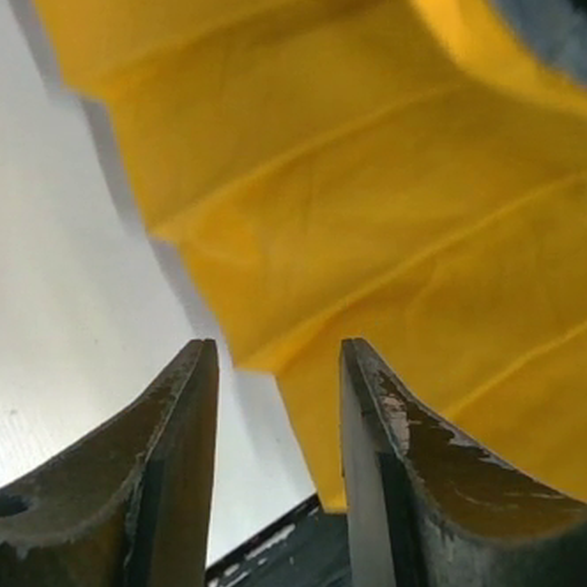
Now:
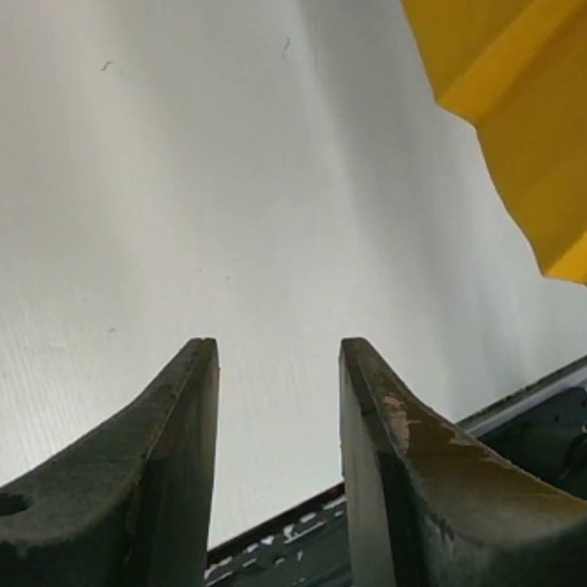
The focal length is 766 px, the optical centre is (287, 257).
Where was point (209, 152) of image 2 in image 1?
[93, 229]
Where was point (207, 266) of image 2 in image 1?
[103, 338]
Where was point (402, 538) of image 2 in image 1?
on the gripper
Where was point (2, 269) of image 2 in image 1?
out of view
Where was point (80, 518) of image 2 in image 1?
on the gripper
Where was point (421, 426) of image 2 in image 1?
on the gripper
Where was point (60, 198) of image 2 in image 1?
out of view
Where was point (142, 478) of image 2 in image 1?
on the gripper
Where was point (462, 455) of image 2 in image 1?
on the gripper
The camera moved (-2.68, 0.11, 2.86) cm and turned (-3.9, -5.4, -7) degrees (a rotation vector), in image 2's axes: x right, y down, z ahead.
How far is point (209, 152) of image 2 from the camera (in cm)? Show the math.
Match in image 1: (93, 229)
Lens distortion: small
Corrected for the turn = (93, 229) rotated by (3.9, 5.4, 7) degrees = (175, 159)
Disparity in x = 175 − 209 = -34 px
Pixels from centre = 175 − 287 = -112 px
Depth = (focal length × move right − pixels from centre × move ahead) / disparity = (766 × (-2.68) − (-112) × 2.86) / (-34) = (-2052.88 − (-320.32)) / (-34) = -1732.56 / (-34) = 51.0 cm
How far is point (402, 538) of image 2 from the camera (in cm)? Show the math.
Match in image 1: it moves with the camera, so can't triangulate
Estimated depth ≈ 7.3 cm
